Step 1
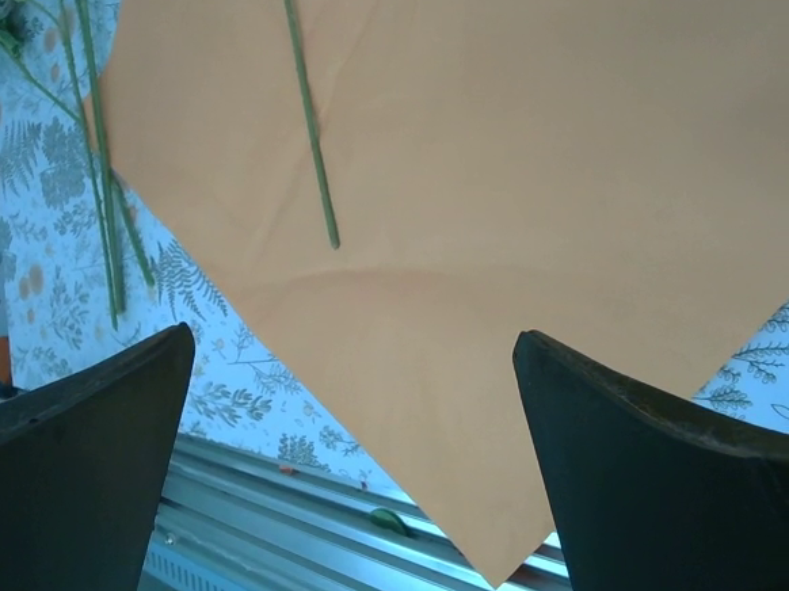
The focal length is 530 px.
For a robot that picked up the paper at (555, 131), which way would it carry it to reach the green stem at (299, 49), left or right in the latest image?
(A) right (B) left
(B) left

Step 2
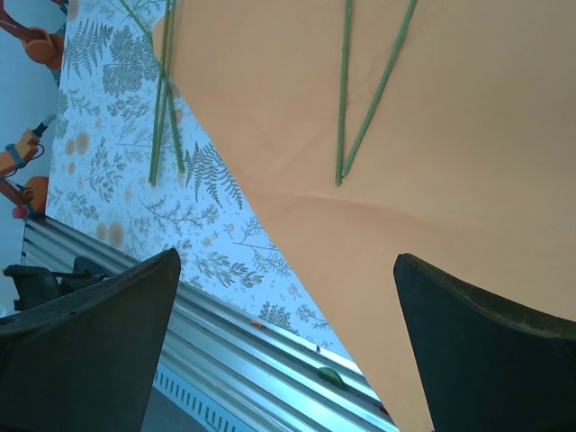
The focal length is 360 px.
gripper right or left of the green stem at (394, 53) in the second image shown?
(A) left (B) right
(A) left

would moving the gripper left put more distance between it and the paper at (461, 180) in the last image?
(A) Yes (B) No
(A) Yes

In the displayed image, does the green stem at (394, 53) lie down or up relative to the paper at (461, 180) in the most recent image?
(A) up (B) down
(A) up

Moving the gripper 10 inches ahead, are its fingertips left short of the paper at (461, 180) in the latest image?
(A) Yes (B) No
(B) No

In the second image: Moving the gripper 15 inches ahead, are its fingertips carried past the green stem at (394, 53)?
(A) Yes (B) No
(A) Yes

